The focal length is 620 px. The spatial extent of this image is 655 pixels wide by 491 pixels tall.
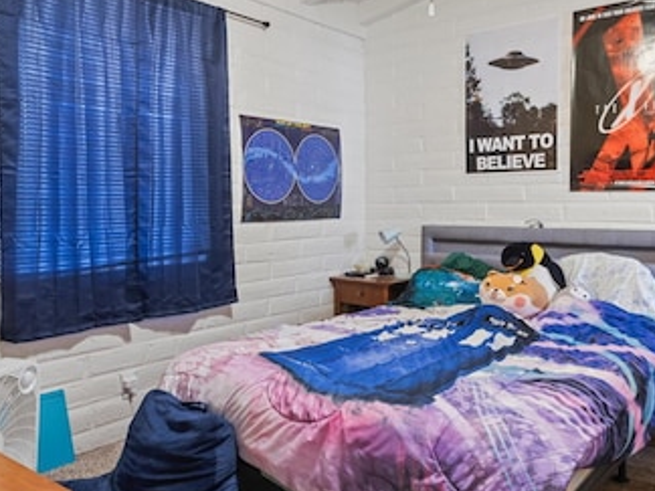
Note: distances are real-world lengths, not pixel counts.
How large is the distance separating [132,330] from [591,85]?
2799 millimetres

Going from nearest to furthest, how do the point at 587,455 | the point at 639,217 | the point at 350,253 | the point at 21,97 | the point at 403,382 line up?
the point at 587,455 < the point at 403,382 < the point at 21,97 < the point at 639,217 < the point at 350,253

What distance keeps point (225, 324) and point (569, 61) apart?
2473 millimetres

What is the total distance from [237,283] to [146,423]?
147cm

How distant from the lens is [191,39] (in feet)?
10.5

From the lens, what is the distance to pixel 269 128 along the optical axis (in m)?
3.70

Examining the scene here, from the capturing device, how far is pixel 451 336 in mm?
2576

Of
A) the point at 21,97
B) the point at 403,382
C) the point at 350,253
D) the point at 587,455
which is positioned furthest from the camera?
the point at 350,253

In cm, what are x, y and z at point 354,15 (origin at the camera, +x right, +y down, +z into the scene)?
(19, -159, 425)

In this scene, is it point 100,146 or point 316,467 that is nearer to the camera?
point 316,467

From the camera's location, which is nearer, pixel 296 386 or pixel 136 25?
pixel 296 386

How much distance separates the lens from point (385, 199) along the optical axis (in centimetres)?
435

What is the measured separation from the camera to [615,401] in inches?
77.3

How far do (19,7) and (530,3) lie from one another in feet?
9.02

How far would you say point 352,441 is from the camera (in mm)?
1784

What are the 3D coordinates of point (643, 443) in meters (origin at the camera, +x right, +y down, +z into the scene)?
(1.11, 0.70, 2.14)

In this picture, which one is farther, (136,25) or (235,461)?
(136,25)

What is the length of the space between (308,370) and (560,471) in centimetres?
87

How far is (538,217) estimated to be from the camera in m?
3.67

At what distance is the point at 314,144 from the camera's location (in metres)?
4.01

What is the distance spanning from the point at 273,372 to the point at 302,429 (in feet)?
0.93

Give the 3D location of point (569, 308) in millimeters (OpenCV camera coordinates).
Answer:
(1145, 297, 2897)

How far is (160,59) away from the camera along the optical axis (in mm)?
3079
